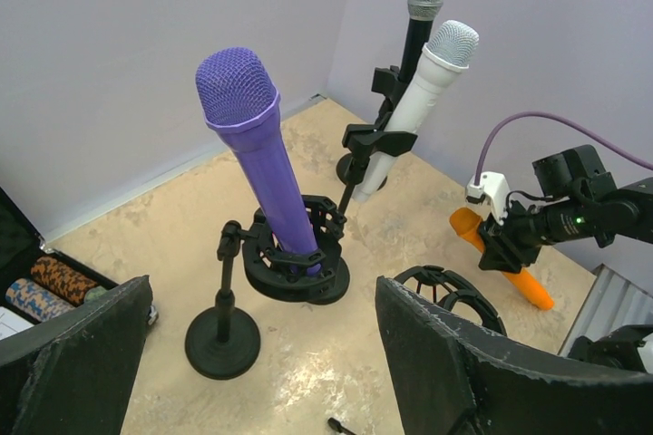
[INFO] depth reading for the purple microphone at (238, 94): 22.2 centimeters
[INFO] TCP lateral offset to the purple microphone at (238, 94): 1.7 centimeters to the left
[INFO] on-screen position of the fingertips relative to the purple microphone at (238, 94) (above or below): below
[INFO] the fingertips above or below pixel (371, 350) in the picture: above
